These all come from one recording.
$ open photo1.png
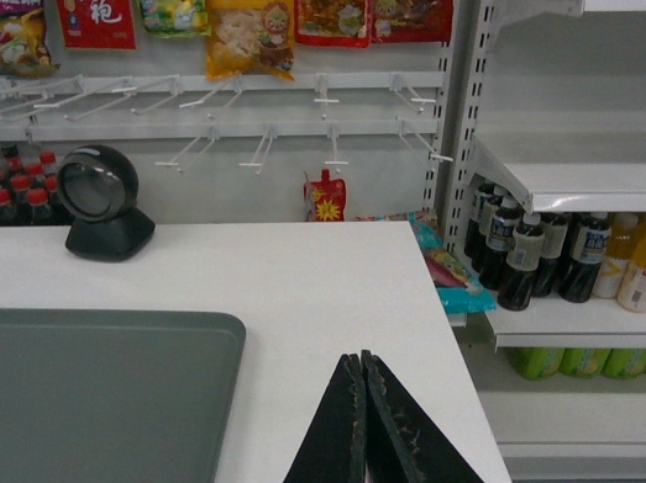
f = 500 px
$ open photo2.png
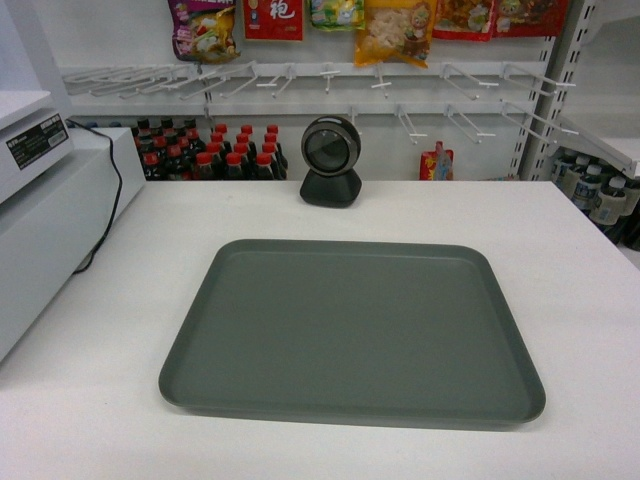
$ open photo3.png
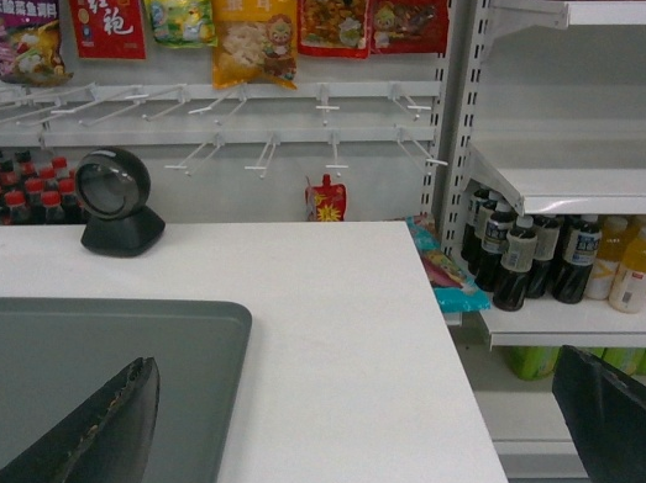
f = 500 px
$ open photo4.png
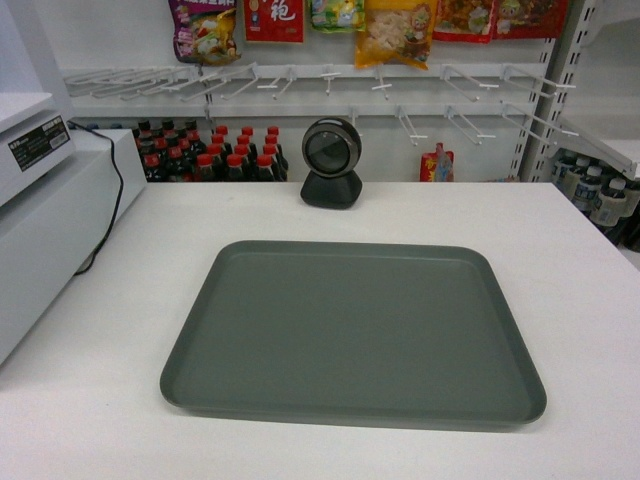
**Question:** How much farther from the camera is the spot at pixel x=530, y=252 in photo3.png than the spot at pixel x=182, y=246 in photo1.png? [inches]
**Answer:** 13.8 inches

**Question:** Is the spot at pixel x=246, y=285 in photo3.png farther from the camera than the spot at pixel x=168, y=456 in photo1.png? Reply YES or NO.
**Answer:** YES

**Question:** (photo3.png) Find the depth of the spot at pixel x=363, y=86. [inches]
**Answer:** 42.3 inches

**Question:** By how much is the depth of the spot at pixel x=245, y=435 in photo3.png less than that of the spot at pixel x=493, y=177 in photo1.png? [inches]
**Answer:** 23.4 inches

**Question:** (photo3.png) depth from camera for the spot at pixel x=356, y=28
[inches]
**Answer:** 39.4 inches

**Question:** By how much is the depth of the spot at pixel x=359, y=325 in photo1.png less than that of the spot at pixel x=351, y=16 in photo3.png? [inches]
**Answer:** 18.9 inches

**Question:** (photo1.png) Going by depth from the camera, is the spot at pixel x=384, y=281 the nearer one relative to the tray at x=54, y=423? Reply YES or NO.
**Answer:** NO

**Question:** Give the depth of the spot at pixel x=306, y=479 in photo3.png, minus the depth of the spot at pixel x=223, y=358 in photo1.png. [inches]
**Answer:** -3.8 inches

